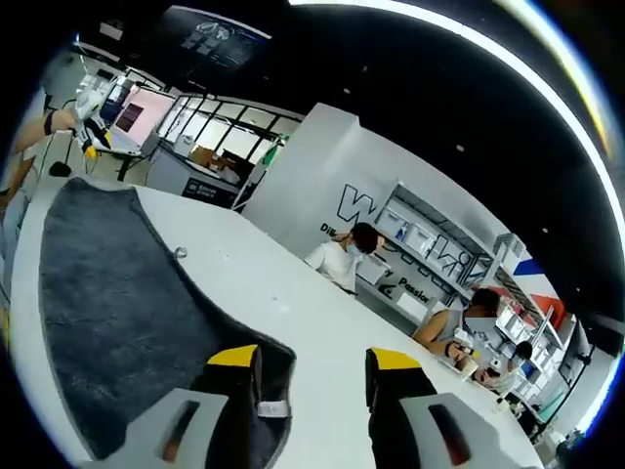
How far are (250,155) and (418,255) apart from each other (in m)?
3.830

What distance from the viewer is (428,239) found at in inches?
81.24

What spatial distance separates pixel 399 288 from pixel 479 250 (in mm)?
1387

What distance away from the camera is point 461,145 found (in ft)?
6.346

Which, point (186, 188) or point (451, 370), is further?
point (186, 188)

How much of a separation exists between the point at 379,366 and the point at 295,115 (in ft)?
15.392

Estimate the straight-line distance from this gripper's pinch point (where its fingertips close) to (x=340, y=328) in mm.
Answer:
543

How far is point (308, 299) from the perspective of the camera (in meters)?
0.705

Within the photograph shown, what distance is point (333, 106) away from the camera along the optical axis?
2.819 metres

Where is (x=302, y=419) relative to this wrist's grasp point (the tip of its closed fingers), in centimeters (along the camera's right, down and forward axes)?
(-3.0, 19.9, 10.6)

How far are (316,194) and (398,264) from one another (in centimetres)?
161.8

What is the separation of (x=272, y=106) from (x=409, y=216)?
12.629 ft

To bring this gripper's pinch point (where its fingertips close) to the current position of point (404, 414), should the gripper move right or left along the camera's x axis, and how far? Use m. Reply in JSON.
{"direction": "right", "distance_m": 0.017}

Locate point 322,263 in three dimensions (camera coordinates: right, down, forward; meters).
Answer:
(0.064, 0.092, 1.588)

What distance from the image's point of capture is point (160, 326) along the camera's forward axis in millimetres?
222

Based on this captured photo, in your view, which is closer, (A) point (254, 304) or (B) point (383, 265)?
(A) point (254, 304)

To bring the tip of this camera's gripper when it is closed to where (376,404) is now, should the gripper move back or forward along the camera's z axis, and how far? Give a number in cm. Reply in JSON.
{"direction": "back", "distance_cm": 6.5}

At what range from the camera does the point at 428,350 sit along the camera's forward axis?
3.148 feet

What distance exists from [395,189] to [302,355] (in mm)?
2354

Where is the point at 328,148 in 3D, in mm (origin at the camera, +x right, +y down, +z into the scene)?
(218, -1586, 2868)

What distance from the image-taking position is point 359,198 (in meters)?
2.997

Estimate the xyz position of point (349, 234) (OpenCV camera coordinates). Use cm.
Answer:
(27.0, -13.6, 158.3)

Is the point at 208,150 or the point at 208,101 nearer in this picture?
the point at 208,150

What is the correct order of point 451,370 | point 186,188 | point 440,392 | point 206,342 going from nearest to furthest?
point 206,342 < point 440,392 < point 451,370 < point 186,188

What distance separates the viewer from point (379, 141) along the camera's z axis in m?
2.872

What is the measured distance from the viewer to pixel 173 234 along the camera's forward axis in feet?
1.614

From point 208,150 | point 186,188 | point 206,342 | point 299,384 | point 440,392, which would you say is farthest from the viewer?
point 208,150
